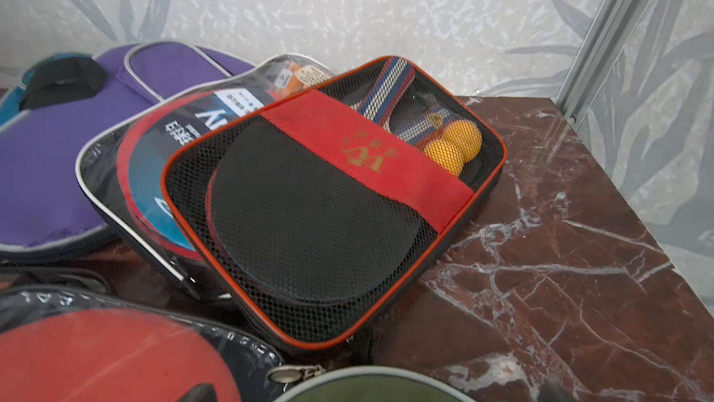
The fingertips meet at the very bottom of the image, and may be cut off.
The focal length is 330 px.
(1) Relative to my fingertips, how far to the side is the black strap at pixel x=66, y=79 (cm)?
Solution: 26.6 cm left
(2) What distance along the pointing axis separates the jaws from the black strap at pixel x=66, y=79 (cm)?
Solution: 23.2 cm
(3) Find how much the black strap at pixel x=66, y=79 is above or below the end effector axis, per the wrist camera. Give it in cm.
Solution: 5.9 cm up
